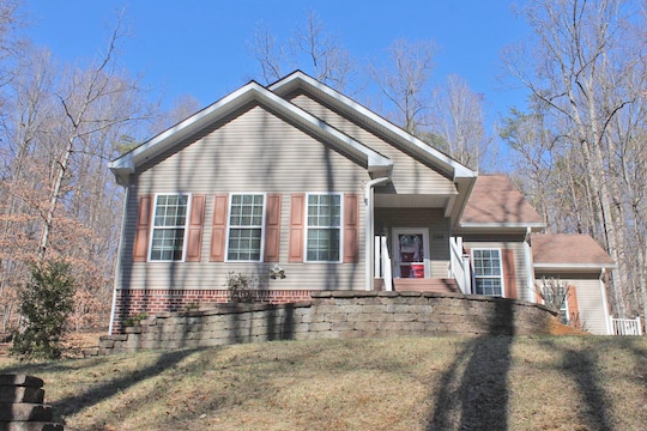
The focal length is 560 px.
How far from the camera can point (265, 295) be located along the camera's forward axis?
38.4 feet

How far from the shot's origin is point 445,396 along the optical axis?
6.09 metres

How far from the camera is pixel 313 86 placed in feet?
48.7

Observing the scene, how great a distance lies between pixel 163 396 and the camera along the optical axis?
6.78 m

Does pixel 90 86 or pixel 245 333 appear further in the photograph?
pixel 90 86

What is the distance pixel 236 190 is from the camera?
41.1 feet

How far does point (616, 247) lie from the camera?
21.1 m

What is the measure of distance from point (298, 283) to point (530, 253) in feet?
24.4

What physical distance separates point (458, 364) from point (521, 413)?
1680mm

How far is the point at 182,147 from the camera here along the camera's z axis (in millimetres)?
12967

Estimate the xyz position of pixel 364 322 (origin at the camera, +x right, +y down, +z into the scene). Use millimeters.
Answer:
(705, 1823, 9442)

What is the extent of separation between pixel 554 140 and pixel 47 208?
24.6 m

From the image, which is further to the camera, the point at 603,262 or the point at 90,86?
the point at 90,86

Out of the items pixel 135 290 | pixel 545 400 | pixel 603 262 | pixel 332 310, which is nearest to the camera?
pixel 545 400

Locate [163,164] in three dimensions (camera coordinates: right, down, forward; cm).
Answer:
(-367, -117, 1289)

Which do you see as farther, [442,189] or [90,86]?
[90,86]

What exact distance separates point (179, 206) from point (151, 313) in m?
2.41

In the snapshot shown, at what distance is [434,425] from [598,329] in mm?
13635

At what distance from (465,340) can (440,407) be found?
9.29ft

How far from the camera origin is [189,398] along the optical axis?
668 cm

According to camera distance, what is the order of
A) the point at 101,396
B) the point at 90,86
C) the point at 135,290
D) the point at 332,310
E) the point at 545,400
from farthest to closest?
the point at 90,86 → the point at 135,290 → the point at 332,310 → the point at 101,396 → the point at 545,400

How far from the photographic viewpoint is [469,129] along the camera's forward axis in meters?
32.0

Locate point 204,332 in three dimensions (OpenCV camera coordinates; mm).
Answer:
(-2169, 2128, 10203)
